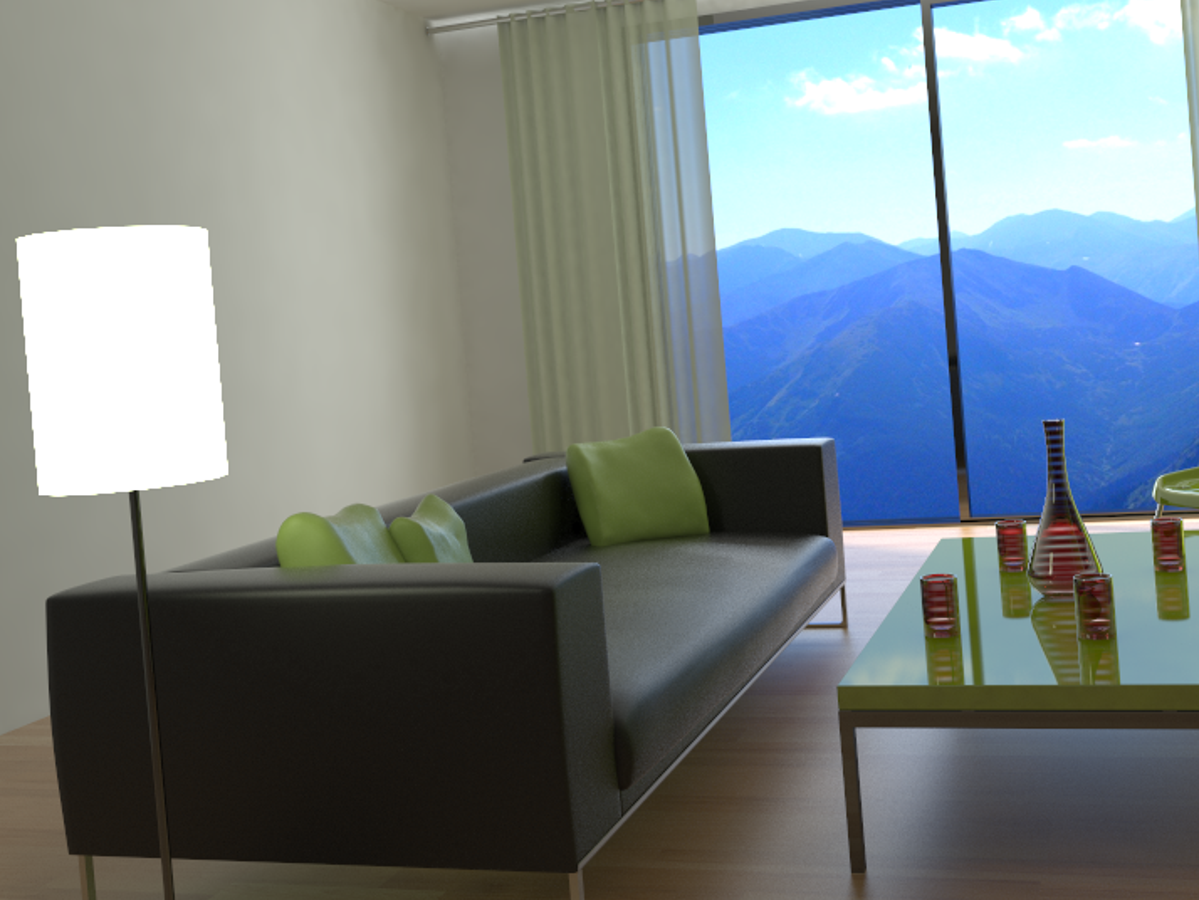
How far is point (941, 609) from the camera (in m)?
3.043
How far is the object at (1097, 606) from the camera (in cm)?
295.2
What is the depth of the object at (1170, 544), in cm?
358.0
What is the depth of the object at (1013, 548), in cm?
374.5
